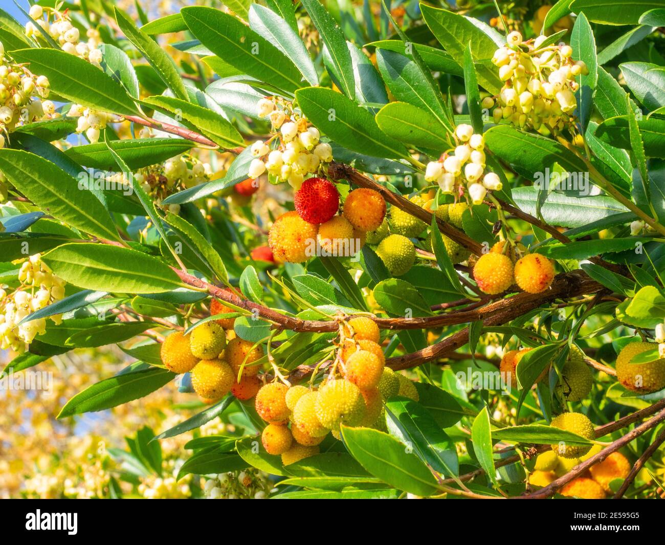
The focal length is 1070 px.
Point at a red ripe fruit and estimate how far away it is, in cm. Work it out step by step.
Location: (316, 200)
Edges: (310, 223), (323, 179)
Apparent size = sqrt((323 - 310)**2 + (223 - 179)**2) = 46 px
True size ~ 1.9 cm
Distance = focal length * true size / apparent size = 1070 * 1.9 / 46 = 44.2 cm
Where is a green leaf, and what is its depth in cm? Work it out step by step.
Location: (111, 268)
Edges: (43, 257), (179, 280)
Apparent size = sqrt((179 - 43)**2 + (280 - 257)**2) = 138 px
True size ~ 5.8 cm
Distance = focal length * true size / apparent size = 1070 * 5.8 / 138 = 45.0 cm
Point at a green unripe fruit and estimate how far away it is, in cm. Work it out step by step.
Location: (397, 254)
Edges: (388, 236), (405, 272)
Apparent size = sqrt((405 - 388)**2 + (272 - 236)**2) = 40 px
True size ~ 1.9 cm
Distance = focal length * true size / apparent size = 1070 * 1.9 / 40 = 50.8 cm
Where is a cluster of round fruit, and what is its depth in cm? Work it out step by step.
Location: (332, 396)
Edges: (264, 445), (385, 360)
Apparent size = sqrt((385 - 264)**2 + (445 - 360)**2) = 148 px
True size ~ 6.1 cm
Distance = focal length * true size / apparent size = 1070 * 6.1 / 148 = 44.1 cm
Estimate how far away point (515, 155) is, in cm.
46.5
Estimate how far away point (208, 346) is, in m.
0.480
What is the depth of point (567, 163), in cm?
46.7
